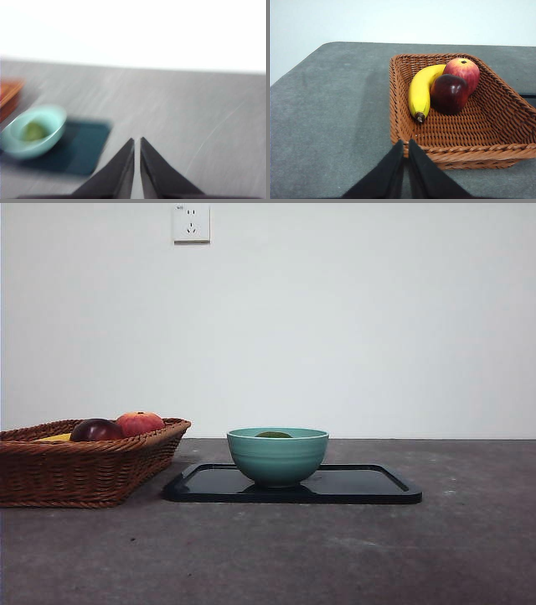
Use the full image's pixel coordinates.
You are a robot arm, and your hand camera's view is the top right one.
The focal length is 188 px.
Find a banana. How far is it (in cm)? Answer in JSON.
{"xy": [420, 88], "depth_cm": 32.0}
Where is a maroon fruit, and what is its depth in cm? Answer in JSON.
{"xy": [449, 93], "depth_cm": 29.7}
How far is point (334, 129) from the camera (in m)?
0.30
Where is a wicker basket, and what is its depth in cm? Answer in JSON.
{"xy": [503, 124], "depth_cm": 28.5}
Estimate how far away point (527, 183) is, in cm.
23.1
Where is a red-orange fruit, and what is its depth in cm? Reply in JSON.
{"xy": [463, 70], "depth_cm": 33.5}
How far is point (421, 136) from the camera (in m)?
0.28
